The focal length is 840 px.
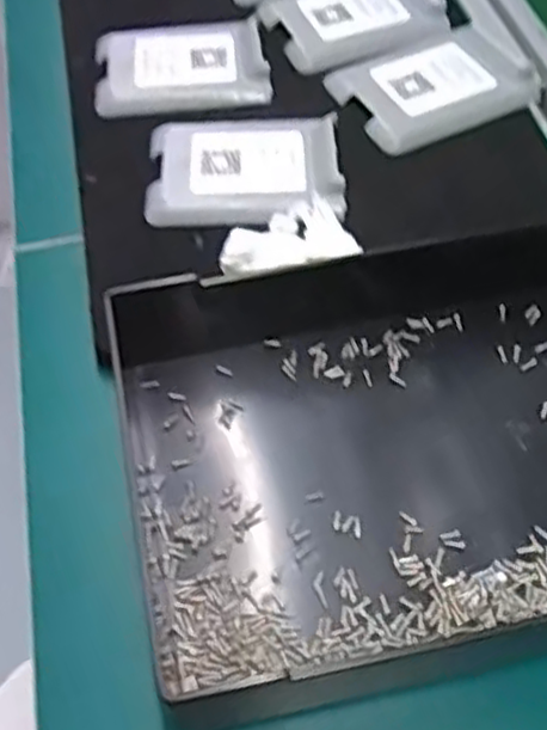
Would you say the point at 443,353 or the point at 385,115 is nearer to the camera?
the point at 443,353

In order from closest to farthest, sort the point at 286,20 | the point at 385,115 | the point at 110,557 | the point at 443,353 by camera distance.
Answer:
the point at 110,557, the point at 443,353, the point at 385,115, the point at 286,20

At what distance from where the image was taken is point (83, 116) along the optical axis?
0.49 m

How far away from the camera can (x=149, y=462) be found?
13.56 inches

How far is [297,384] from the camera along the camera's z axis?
0.37 meters

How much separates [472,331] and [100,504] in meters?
0.18

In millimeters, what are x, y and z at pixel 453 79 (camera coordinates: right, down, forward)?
(105, -166, 484)

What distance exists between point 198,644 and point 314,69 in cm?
34.1

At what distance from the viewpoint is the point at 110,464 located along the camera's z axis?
35.2 centimetres

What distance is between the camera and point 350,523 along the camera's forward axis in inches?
13.04

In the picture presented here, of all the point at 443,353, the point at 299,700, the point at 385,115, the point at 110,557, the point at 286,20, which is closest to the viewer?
the point at 299,700

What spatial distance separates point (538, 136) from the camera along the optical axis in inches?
17.93

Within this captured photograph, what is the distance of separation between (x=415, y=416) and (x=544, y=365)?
64 millimetres

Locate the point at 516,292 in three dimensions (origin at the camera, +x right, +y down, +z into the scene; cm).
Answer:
(11.2, -3.4, 38.9)

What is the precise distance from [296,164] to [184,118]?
78mm

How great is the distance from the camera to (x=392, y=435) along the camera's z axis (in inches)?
14.03

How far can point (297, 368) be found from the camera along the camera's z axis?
37.4 cm

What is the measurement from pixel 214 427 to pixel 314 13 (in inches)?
12.01

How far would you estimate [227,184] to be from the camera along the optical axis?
0.44 m

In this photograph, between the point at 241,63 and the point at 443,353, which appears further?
the point at 241,63

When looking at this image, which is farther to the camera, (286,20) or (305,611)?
(286,20)

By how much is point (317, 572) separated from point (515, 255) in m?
0.17

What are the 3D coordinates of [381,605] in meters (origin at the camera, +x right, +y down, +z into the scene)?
(0.039, 0.087, 0.313)
